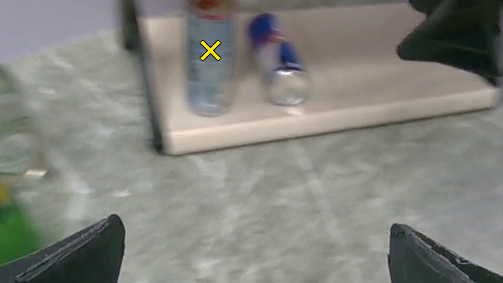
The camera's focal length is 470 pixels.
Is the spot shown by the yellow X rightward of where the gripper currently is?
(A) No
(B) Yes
(A)
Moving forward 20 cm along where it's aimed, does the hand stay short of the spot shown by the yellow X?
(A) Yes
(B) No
(A)
